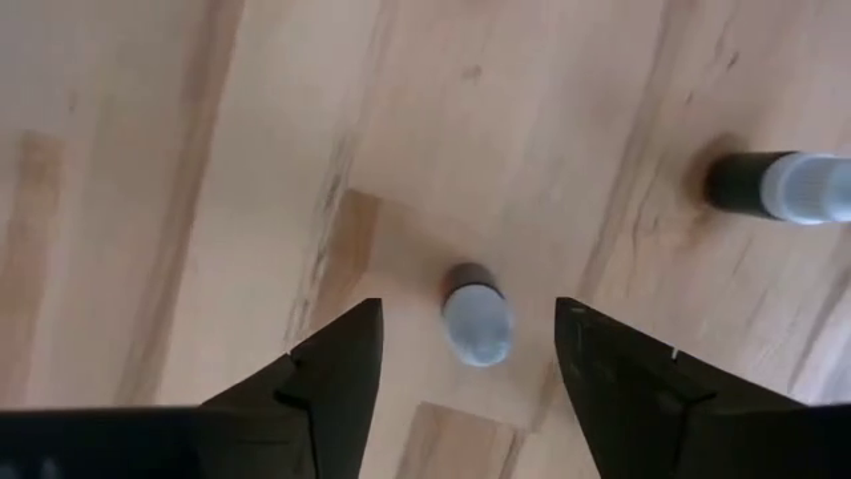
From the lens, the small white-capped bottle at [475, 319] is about 4.3 inches away.
